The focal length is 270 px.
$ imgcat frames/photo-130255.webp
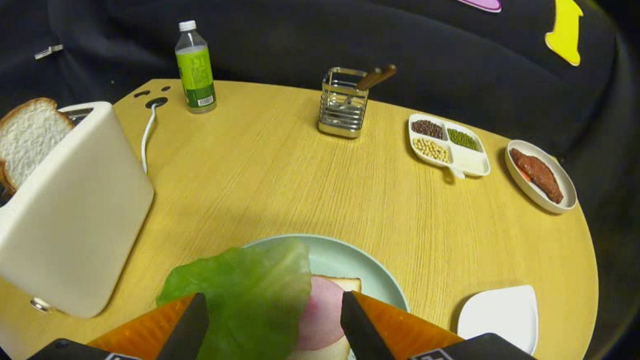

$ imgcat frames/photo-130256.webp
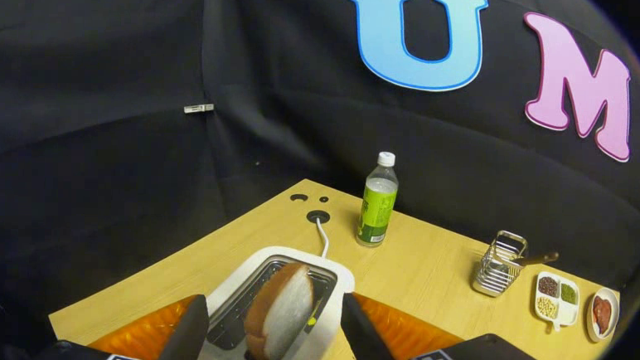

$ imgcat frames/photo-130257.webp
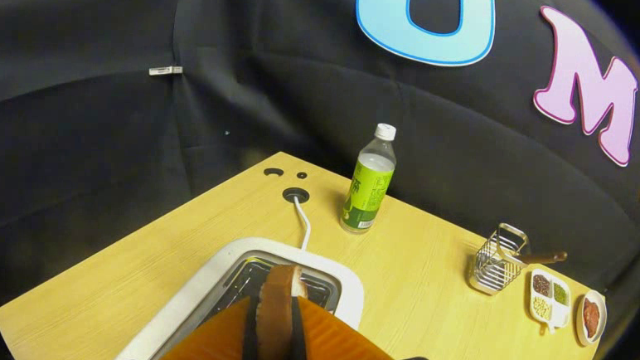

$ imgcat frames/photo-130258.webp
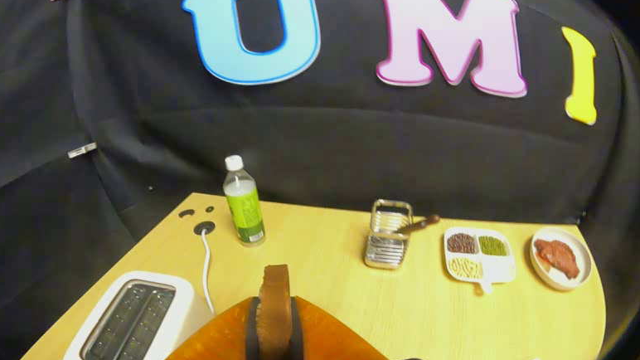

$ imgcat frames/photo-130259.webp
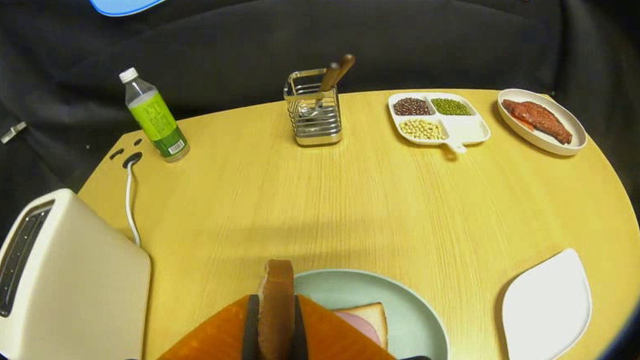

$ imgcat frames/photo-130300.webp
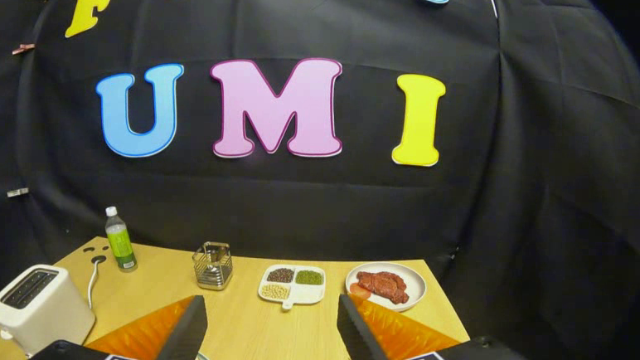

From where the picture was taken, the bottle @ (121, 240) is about 58 centimetres away.
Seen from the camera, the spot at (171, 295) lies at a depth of 54 centimetres.
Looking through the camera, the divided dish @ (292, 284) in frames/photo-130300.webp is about 62 centimetres away.
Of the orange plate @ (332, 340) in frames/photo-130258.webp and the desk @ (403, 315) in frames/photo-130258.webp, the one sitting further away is the desk.
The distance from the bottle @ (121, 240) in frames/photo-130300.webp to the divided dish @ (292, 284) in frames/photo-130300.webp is 49 centimetres.
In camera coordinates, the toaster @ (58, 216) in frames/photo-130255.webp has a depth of 14 centimetres.
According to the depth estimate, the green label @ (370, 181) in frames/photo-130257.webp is 44 centimetres from the camera.
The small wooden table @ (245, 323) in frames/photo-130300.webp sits 49 centimetres from the camera.
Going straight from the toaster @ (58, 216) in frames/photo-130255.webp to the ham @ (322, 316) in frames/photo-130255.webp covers 25 centimetres.
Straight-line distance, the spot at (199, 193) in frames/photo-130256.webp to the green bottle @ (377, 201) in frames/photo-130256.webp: 63 centimetres.
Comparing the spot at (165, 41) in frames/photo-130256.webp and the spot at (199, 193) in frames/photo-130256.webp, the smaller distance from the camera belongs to the spot at (165, 41) in frames/photo-130256.webp.
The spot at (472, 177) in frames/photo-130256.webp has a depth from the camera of 60 centimetres.
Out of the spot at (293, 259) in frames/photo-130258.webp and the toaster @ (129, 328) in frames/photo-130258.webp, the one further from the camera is the spot at (293, 259) in frames/photo-130258.webp.
